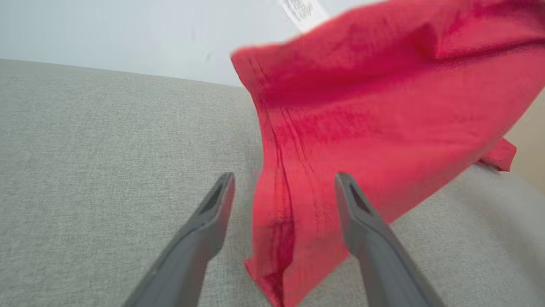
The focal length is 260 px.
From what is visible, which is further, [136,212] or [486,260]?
[486,260]

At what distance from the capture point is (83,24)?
1.347 feet

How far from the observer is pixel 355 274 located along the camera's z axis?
0.658ft

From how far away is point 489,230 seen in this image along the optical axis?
298 mm

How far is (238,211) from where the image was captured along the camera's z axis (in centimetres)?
21.2

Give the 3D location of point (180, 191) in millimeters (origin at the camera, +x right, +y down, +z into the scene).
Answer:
(-76, 31, 213)

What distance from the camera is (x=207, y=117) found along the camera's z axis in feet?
1.02

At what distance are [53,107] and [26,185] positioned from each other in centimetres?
11.0

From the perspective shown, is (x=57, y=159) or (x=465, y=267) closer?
(x=57, y=159)

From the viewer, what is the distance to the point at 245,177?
24.5cm

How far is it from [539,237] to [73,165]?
1.829ft

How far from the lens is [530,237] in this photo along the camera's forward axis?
31.7 cm

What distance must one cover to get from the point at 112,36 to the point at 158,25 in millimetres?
79

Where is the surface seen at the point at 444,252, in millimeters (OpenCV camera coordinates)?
(173, 100, 246)

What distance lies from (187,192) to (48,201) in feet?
0.30

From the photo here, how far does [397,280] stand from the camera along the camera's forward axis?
0.199ft

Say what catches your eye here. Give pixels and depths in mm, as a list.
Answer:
- small white label [303,7]: 509 mm

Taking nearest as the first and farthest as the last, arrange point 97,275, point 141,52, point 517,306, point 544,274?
1. point 97,275
2. point 517,306
3. point 544,274
4. point 141,52
